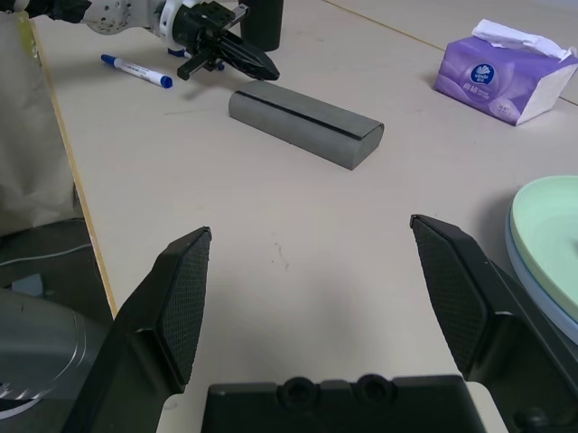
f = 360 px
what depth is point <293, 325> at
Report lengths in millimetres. 213 mm from the camera.
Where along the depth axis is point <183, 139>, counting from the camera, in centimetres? Maybe 35.7 cm.
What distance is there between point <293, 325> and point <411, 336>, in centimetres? It comes to 7.1 cm.
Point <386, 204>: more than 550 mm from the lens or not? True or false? False
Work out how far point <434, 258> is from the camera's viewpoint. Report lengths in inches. About 4.3 in from the camera.
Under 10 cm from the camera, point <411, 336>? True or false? False
